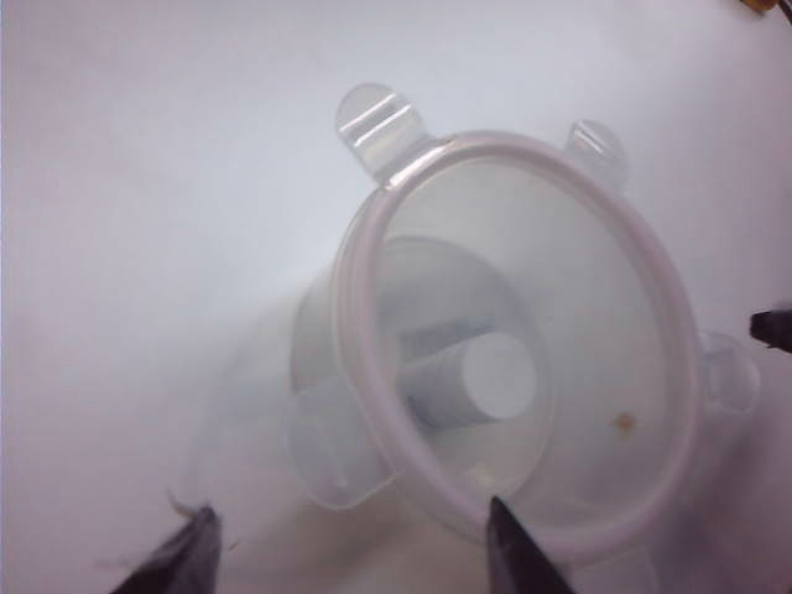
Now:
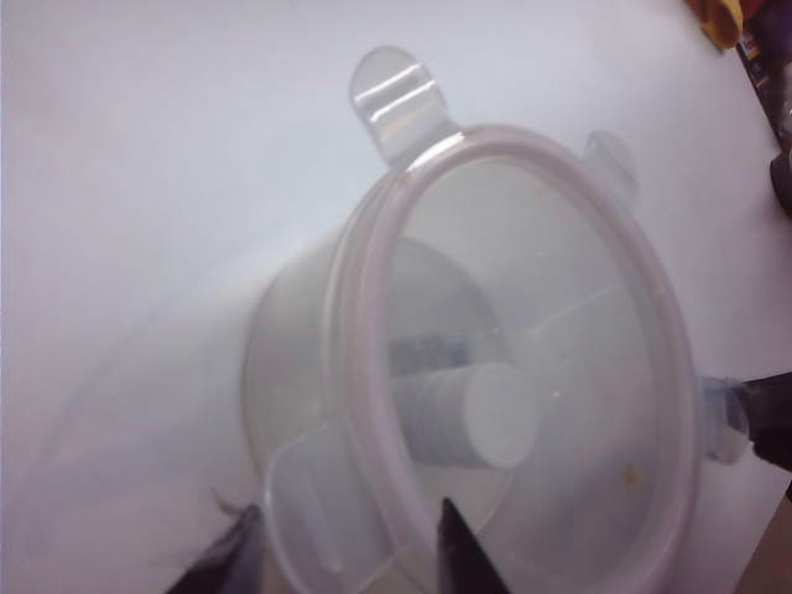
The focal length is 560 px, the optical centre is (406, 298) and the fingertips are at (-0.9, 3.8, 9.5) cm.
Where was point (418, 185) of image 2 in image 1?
[399, 193]
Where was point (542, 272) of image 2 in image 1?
[551, 255]
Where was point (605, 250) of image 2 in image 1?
[600, 227]
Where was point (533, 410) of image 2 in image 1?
[530, 371]
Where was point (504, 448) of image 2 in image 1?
[505, 403]
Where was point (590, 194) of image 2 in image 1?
[575, 179]
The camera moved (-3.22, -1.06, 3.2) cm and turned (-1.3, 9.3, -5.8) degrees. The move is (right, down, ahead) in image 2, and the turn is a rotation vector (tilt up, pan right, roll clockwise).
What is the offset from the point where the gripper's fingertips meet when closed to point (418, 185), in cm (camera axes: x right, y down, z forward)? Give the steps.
Match in image 1: (399, 193)
Lens distortion: small
Without the rotation = (399, 193) rotated by (1.3, -9.3, 5.8) degrees = (319, 173)
Disparity in x = 319 - 418 = -99 px
Pixels from centre = 319 - 406 = -87 px
Depth = (focal length * move right - pixels from centre * move ahead) / disparity = (560 * (-3.22) - (-87) * 3.2) / (-99) = (-1803.2 - (-278.4)) / (-99) = -1524.8 / (-99) = 15.4 cm
Right of the camera = (x - centre x) * depth / focal length = (418 - 406) * 15.4 / 560 = 0.3 cm
Down from the camera = (y - centre y) * depth / focal length = (185 - 298) * 15.4 / 560 = -3.1 cm
From the fingertips = (right, down, depth) - fingertips = (0.3, -3.1, 15.4) - (-0.9, 3.8, 9.5) = (1.2, -6.9, 5.9) cm
Between the fingers? no
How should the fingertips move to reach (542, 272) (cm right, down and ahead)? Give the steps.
Match in image 1: (551, 255)
Lens distortion: small
Without the rotation = (551, 255) rotated by (1.3, -9.3, 5.8) degrees = (462, 254)
Disparity in x = 462 - 542 = -80 px
Pixels from centre = 462 - 406 = 56 px
Depth = (focal length * move right - pixels from centre * move ahead) / disparity = (560 * (-3.22) - 56 * 3.2) / (-80) = (-1803.2 - 179.2) / (-80) = -1982.4 / (-80) = 24.8 cm
Right of the camera = (x - centre x) * depth / focal length = (542 - 406) * 24.8 / 560 = 6.0 cm
Down from the camera = (y - centre y) * depth / focal length = (272 - 298) * 24.8 / 560 = -1.2 cm
From the fingertips = (right, down, depth) - fingertips = (6.0, -1.2, 24.8) - (-0.9, 3.8, 9.5) = (6.9, -5.0, 15.3) cm
Between the fingers? no
